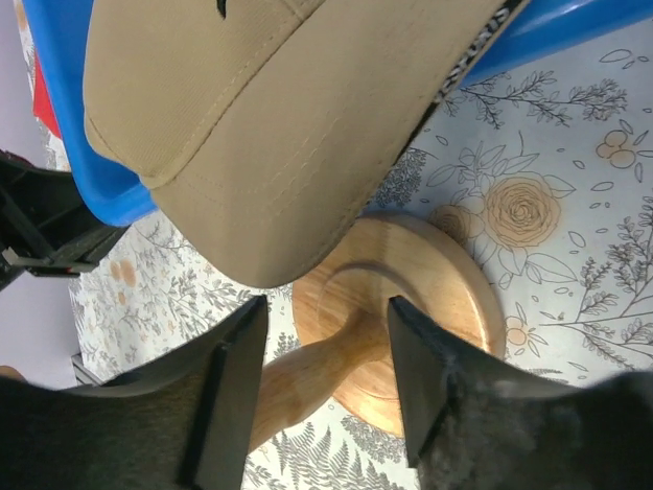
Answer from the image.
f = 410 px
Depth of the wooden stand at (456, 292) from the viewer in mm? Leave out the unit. 232
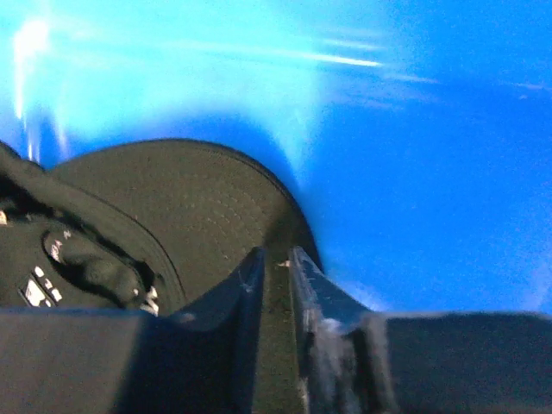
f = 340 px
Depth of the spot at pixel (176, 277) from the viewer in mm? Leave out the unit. 174
